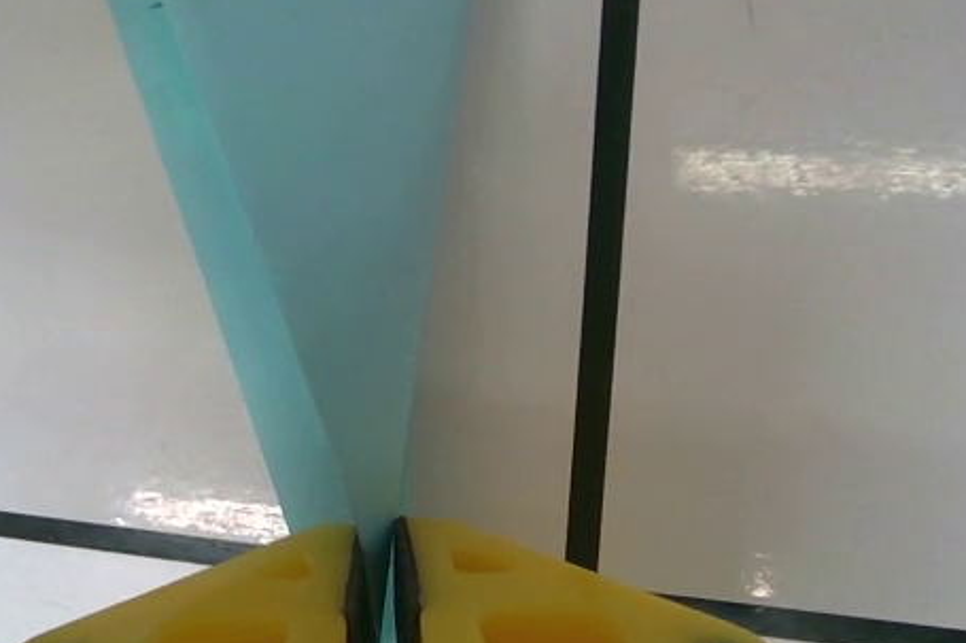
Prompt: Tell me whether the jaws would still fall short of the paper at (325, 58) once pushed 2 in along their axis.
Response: No.

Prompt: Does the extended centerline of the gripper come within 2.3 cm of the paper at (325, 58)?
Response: No.

